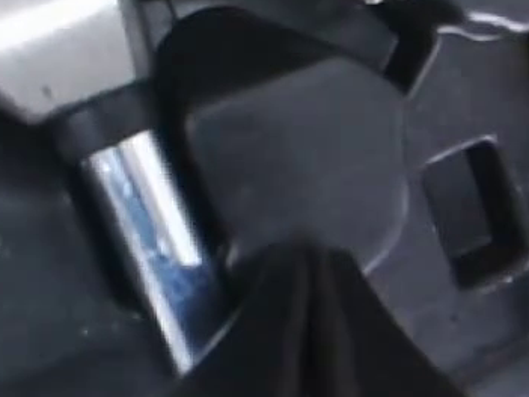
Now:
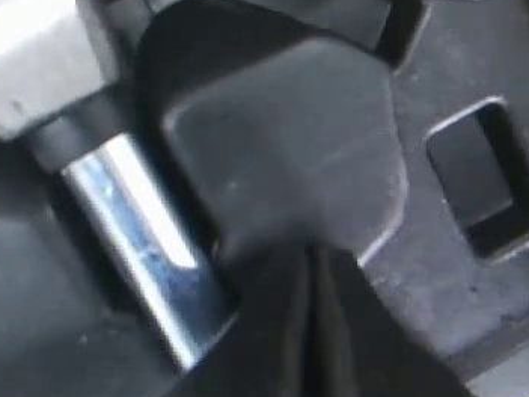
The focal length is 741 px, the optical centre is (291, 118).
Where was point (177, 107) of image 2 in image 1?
[201, 109]
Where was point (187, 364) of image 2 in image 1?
[185, 364]
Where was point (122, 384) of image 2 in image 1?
[114, 382]
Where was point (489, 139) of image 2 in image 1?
[475, 178]
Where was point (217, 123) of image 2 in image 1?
[237, 129]
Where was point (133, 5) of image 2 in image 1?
[159, 8]
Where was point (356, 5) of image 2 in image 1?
[366, 35]
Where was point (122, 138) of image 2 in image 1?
[146, 134]
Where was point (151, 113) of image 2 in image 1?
[175, 113]
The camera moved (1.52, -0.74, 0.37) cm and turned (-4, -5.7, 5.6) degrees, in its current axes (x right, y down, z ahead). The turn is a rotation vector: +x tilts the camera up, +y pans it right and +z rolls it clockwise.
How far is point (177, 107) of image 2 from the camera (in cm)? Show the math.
In image 1: (201, 109)
Lens distortion: small
Corrected for the turn = (201, 109) rotated by (4, 5.7, -5.6) degrees = (272, 63)
Disparity in x = 272 − 177 = 95 px
Pixels from centre = 272 − 291 = -19 px
Depth = (focal length × move right − pixels from centre × move ahead) / disparity = (741 × 1.52 − (-19) × 0.37) / 95 = (1126.32 − (-7.03)) / 95 = 1133.35 / 95 = 11.9 cm
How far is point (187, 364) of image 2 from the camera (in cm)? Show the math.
In image 1: (185, 364)
Lens distortion: small
Corrected for the turn = (185, 364) rotated by (4, 5.7, -5.6) degrees = (282, 311)
Disparity in x = 282 − 187 = 95 px
Pixels from centre = 282 − 291 = -9 px
Depth = (focal length × move right − pixels from centre × move ahead) / disparity = (741 × 1.52 − (-9) × 0.37) / 95 = (1126.32 − (-3.33)) / 95 = 1129.65 / 95 = 11.9 cm
